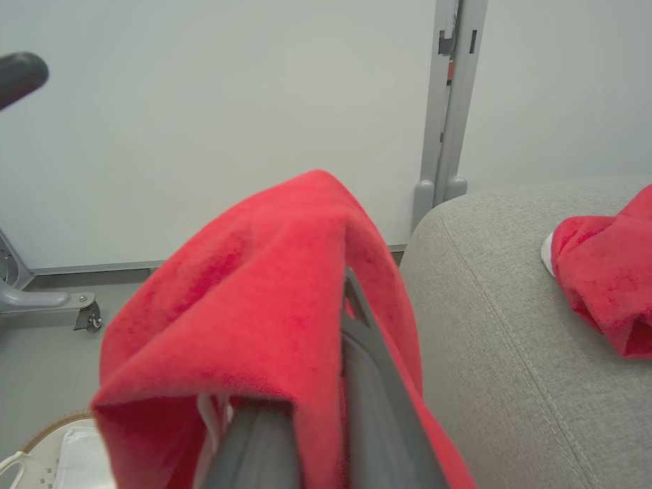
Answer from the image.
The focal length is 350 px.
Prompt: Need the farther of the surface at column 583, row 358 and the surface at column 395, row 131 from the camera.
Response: Seen from the camera, of the surface at column 583, row 358 and the surface at column 395, row 131 the further one is the surface at column 395, row 131.

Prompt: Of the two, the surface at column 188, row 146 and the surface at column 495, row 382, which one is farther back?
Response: Between the surface at column 188, row 146 and the surface at column 495, row 382, the one lying at greater depth is the surface at column 188, row 146.

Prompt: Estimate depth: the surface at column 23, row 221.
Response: Along the camera's viewing axis, the surface at column 23, row 221 is 0.729 m out.

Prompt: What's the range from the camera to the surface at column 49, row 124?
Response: The scene depth at the surface at column 49, row 124 is 0.616 m.

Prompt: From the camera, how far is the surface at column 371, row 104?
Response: The range from the camera to the surface at column 371, row 104 is 0.628 m.

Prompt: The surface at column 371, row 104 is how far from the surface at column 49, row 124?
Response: The distance separating the surface at column 49, row 124 and the surface at column 371, row 104 is roughly 0.604 m.

